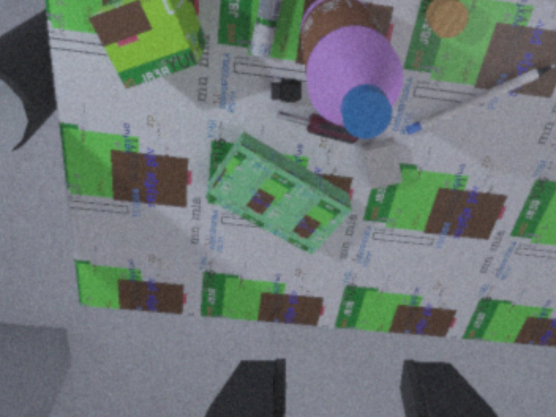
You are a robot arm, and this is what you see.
In the depth comparison of the battery @ (267, 16) and the bottle @ (349, 65), the closer one is the bottle.
Looking through the camera, the cylinder @ (447, 16) is about 44.0 cm away.
The distance from the camera to the box @ (150, 32) is 40.2 cm.
The camera's distance to the plug @ (286, 90) comes out to 48.2 cm.
Between the plug @ (286, 90) and the box @ (150, 32), the distance is 13.5 cm.
The point at (48, 378) lies at a distance from the battery @ (267, 16) of about 131.7 cm.
